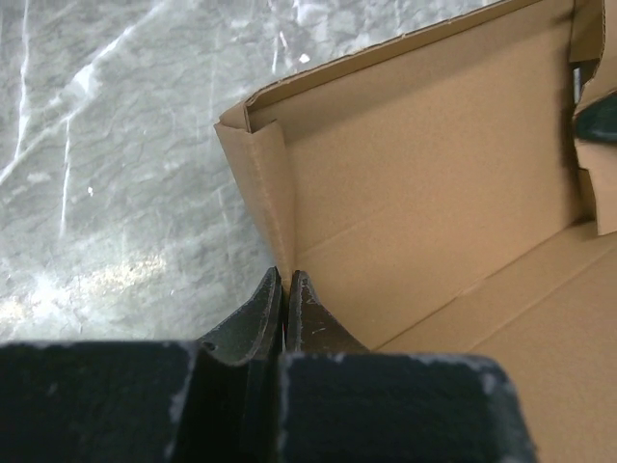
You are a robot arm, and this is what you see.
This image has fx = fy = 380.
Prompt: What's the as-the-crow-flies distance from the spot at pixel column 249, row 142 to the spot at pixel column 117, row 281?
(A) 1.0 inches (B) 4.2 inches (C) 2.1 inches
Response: (B) 4.2 inches

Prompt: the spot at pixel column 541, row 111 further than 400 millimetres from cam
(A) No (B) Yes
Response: (A) No

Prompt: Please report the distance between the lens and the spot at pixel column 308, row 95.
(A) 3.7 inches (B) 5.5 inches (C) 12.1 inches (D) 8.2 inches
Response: (B) 5.5 inches

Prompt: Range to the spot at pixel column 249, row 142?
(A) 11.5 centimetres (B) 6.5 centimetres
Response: (A) 11.5 centimetres

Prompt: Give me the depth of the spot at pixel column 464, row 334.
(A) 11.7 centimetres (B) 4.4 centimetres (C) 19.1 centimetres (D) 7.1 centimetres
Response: (C) 19.1 centimetres

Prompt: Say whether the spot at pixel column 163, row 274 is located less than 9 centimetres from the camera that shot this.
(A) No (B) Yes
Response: (A) No

